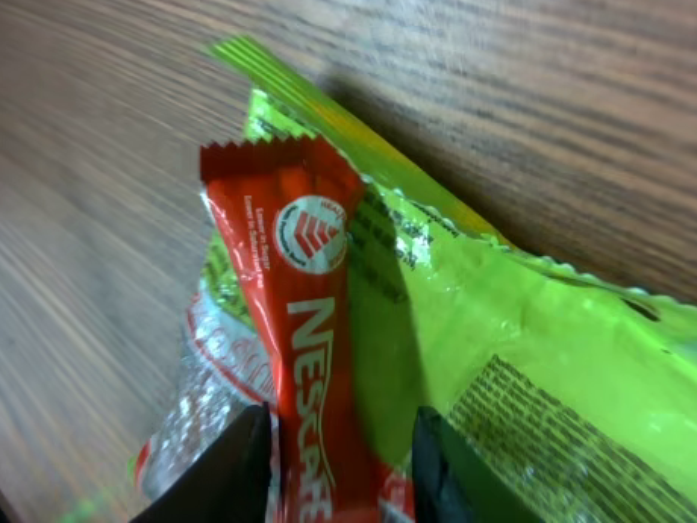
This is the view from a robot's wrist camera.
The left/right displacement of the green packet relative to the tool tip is 2.0 inches to the right.
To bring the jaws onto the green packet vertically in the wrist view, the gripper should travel 0.5 inches up.
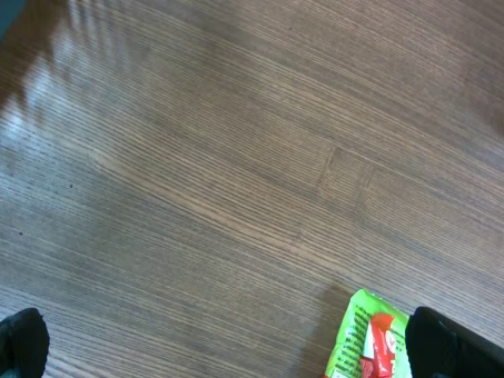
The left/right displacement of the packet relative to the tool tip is 3.7 inches to the right.
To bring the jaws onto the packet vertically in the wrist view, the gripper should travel 5.6 inches down.
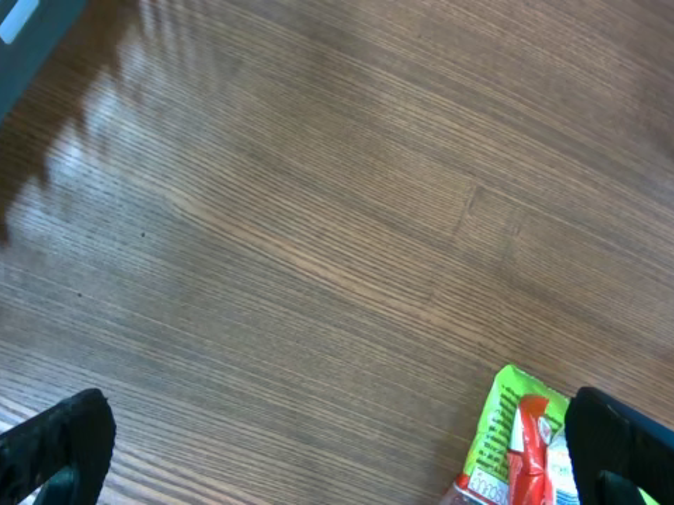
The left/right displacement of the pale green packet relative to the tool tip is 3.0 inches to the right.
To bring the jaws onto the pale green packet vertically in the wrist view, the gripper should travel 5.8 inches down.
